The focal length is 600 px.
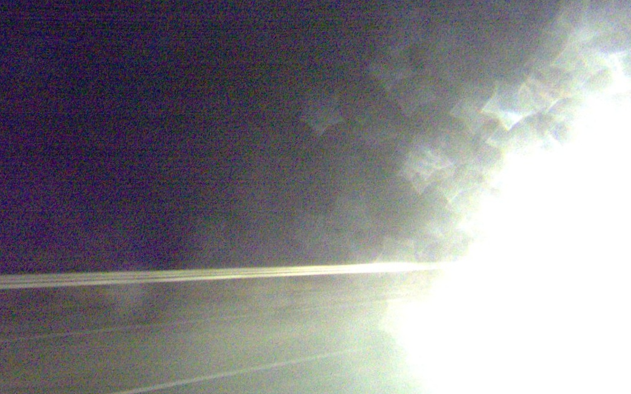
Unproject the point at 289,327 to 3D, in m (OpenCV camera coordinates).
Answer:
(-0.45, 2.23, 10.60)

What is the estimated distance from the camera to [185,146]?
36.8 meters

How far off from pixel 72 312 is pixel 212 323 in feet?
14.1

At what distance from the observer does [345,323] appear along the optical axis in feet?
36.8

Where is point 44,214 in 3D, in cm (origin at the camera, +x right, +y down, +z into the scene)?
(-1013, 57, 2120)

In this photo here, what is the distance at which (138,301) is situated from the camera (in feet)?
47.4

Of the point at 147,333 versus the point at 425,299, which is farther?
the point at 425,299

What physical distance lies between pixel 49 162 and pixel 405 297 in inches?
600

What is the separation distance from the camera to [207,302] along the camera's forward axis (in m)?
16.3

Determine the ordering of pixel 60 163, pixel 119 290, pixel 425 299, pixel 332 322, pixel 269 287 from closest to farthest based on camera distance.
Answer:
pixel 332 322 < pixel 119 290 < pixel 425 299 < pixel 269 287 < pixel 60 163

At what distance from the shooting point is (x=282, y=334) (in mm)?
9628

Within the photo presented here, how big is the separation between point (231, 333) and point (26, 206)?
16.2 m

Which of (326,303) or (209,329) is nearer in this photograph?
(209,329)

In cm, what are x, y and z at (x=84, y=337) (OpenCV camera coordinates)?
(-352, 207, 868)

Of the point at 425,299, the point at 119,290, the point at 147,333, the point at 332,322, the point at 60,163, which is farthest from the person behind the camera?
the point at 60,163

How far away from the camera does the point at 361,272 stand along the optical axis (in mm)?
26745

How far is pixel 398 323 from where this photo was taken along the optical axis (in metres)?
11.6

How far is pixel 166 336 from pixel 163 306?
459 centimetres

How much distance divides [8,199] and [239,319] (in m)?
20.6

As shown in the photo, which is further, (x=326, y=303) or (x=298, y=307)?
(x=326, y=303)

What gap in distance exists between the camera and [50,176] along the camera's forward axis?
73.5 ft

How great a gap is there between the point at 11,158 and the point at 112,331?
15770 mm

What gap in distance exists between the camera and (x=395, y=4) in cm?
134
